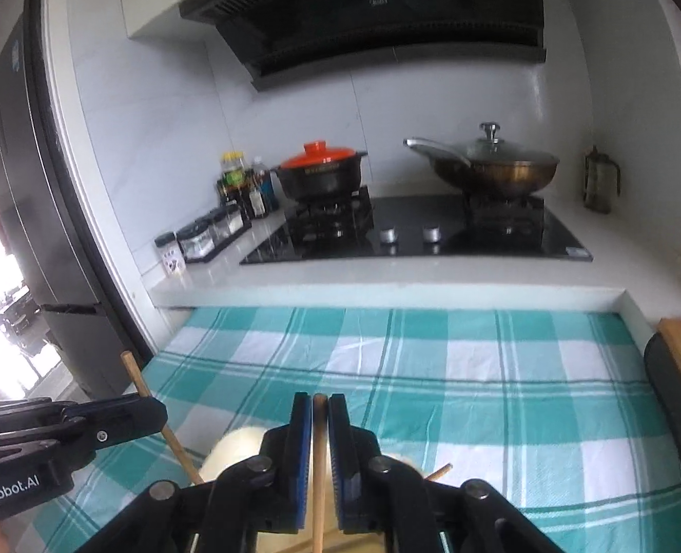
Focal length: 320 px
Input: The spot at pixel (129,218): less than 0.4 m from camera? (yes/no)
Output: No
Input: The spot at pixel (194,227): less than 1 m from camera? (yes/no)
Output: Yes
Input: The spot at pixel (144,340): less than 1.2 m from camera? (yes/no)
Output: Yes
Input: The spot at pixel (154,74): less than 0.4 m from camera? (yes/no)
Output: No
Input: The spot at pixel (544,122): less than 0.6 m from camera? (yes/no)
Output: No
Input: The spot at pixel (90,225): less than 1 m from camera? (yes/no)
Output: Yes
